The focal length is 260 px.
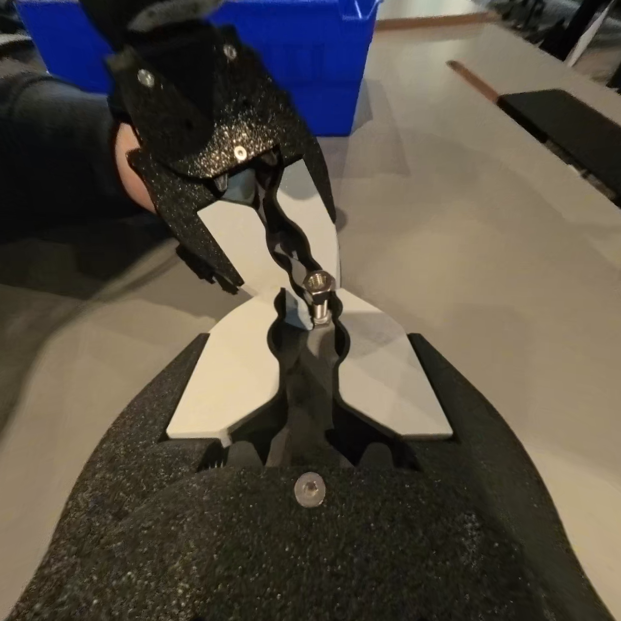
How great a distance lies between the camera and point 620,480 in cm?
13.4

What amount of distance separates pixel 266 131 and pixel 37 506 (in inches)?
8.50

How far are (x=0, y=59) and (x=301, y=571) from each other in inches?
38.98

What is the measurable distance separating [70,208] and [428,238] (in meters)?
0.270

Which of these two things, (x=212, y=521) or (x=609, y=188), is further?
(x=609, y=188)

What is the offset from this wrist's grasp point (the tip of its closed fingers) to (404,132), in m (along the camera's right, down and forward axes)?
(0.108, -0.196, 0.158)

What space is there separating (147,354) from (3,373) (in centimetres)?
8.5

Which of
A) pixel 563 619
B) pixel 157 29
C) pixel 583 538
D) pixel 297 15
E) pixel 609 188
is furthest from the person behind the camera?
pixel 609 188

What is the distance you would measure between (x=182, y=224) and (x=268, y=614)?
0.130 meters

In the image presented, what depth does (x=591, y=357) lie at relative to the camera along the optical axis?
6.56 inches

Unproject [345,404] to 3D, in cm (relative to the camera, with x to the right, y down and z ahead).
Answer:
(0.9, 2.5, 6.9)

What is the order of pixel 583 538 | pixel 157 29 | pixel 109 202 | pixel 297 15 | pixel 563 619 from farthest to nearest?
pixel 297 15 > pixel 109 202 > pixel 583 538 > pixel 157 29 > pixel 563 619

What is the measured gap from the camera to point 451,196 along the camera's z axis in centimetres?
24.5

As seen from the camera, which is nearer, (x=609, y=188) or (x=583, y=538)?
(x=583, y=538)

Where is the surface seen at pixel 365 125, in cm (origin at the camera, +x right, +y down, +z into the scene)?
(6.5, -22.0, 30.9)

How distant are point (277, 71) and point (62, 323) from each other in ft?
0.886

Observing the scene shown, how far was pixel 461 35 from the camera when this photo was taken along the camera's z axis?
462mm

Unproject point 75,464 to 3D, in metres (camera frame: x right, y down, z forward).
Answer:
(-0.123, 0.081, 0.136)

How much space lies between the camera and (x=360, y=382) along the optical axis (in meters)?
0.075

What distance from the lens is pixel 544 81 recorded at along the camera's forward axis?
1.212 feet

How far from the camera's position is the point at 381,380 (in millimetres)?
75

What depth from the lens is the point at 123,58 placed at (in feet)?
0.338

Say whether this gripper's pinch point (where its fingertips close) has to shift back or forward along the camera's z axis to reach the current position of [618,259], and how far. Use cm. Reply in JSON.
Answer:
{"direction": "forward", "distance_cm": 6.4}

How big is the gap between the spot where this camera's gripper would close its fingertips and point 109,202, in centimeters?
15.4

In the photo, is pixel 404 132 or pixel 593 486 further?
pixel 404 132

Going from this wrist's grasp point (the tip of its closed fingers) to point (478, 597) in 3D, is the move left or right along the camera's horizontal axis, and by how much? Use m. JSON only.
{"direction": "right", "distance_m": 0.024}

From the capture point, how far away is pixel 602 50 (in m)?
2.099
